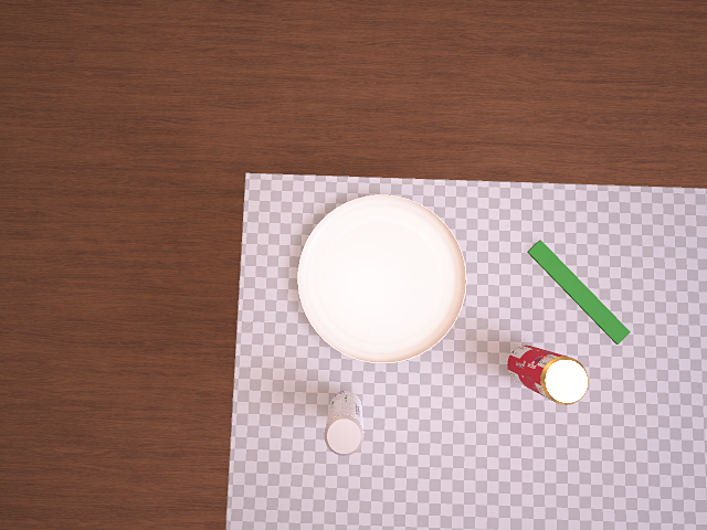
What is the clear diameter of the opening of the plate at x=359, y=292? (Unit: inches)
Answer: 11
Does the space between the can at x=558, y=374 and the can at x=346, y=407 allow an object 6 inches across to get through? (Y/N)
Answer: Y
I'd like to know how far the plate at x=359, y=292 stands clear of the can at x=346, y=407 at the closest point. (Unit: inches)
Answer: 2
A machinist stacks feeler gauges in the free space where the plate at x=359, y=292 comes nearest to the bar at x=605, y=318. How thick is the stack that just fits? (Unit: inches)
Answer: 5
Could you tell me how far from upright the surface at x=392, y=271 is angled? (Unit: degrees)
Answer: 90
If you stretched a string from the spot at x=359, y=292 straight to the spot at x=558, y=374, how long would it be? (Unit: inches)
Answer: 12
